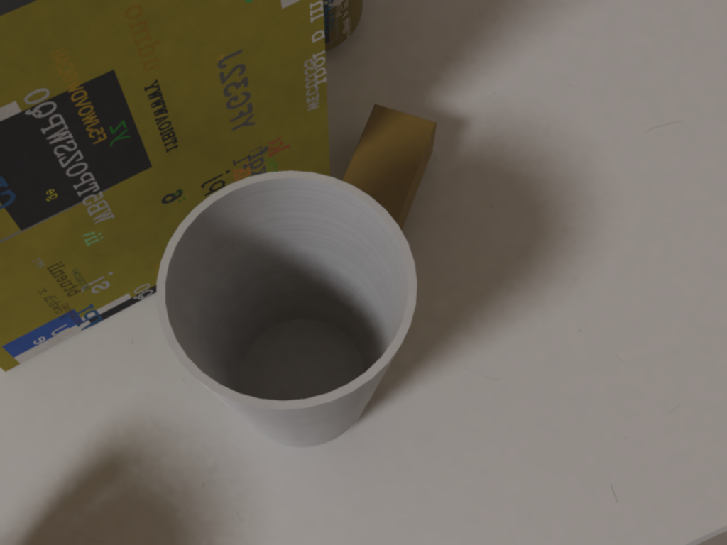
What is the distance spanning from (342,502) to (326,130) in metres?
0.161

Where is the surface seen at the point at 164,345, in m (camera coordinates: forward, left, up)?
(0.406, 0.092, -0.034)

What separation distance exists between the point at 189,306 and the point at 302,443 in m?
0.088

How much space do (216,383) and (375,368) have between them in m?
0.052

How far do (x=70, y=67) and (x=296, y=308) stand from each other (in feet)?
0.540

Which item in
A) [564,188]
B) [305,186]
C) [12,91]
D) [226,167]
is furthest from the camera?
[564,188]

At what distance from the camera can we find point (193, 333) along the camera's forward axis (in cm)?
32.6

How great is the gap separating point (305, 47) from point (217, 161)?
0.062 metres

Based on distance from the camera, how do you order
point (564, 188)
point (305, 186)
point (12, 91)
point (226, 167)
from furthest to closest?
point (564, 188) > point (226, 167) > point (305, 186) > point (12, 91)

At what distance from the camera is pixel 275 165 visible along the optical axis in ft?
1.250

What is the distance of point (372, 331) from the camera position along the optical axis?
370 millimetres

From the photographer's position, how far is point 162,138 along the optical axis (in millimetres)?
321

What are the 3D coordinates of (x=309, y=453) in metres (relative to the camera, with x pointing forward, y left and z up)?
(0.386, 0.024, -0.080)

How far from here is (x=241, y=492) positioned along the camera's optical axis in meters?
0.378

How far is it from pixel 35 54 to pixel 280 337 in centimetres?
18.5

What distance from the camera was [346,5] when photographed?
0.449m

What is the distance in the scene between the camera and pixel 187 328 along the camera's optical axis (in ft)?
1.044

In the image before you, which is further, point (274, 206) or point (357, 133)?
point (357, 133)

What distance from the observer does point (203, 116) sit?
1.062 feet

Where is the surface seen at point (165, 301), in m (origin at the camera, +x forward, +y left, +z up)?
(0.297, 0.067, -0.010)

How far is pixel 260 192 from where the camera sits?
0.321 meters

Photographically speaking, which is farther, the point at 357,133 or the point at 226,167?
the point at 357,133

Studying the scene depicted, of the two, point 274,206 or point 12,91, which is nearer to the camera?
point 12,91
